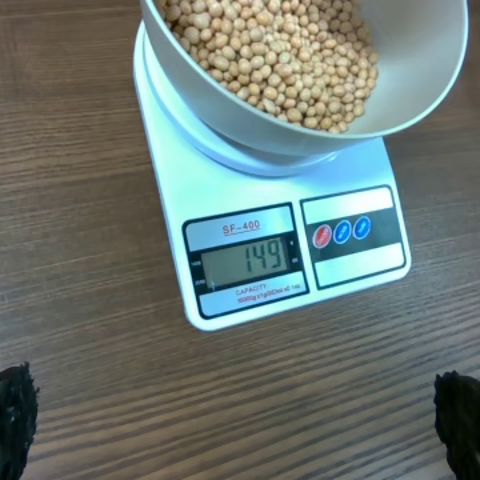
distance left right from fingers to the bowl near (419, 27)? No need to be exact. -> Maybe 10 cm right.
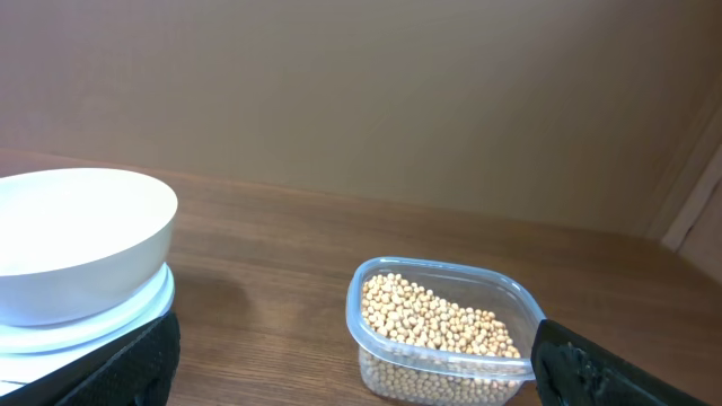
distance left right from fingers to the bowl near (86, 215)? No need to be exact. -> Maybe 27 cm left.
